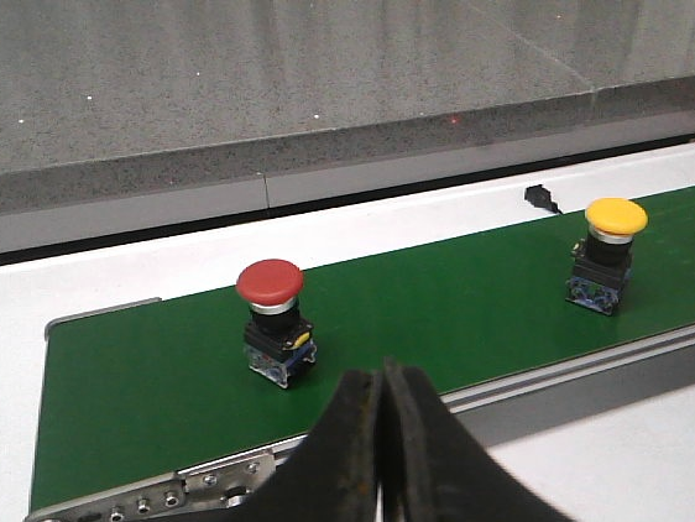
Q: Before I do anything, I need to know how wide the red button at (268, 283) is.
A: 3.9 cm
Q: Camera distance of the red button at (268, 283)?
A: 34.7 cm
